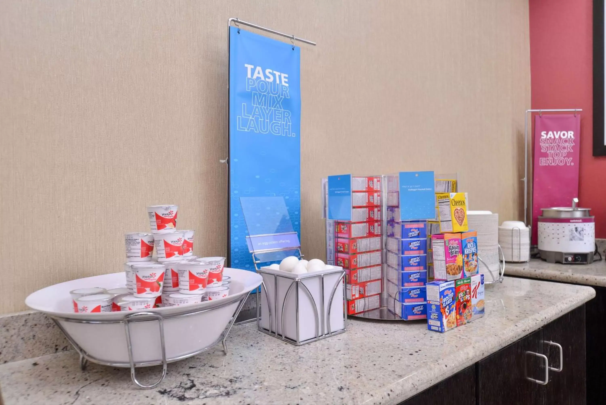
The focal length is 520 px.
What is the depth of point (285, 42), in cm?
147.6
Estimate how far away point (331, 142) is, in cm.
159.3
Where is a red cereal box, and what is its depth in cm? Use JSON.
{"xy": [463, 300], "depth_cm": 120.9}
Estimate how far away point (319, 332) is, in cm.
113.6
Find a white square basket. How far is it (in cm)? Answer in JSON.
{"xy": [302, 304], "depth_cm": 111.7}
